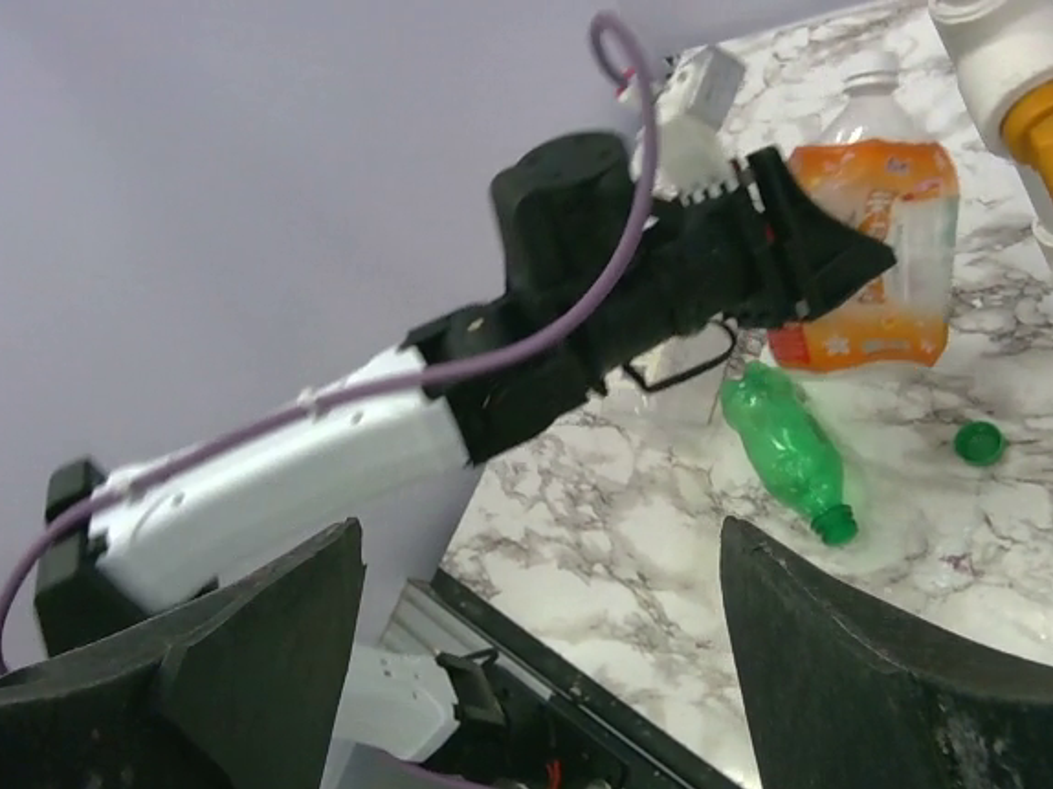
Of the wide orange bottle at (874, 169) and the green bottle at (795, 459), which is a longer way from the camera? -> the green bottle
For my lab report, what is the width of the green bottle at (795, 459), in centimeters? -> 5.8 cm
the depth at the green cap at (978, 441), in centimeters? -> 48.9 cm
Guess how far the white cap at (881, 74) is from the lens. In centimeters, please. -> 43.3 cm
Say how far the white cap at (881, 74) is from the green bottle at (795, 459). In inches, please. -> 10.1 in
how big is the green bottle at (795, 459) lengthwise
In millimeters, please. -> 150 mm
